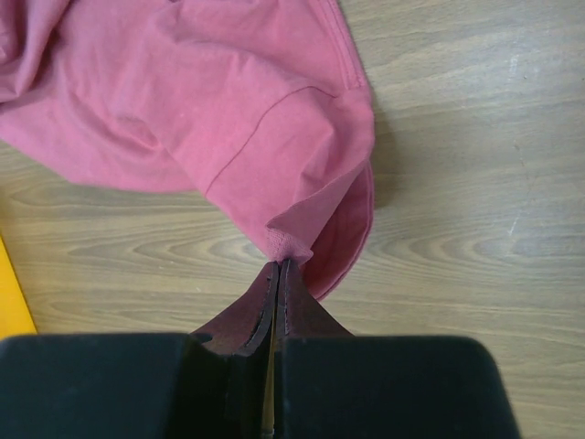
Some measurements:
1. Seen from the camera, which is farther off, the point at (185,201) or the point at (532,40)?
The point at (185,201).
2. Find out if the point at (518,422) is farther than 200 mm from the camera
Yes.
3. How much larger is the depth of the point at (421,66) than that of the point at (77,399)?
Around 189 mm.
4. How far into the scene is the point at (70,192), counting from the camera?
Around 370 mm.
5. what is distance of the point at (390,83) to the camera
Around 229 mm.
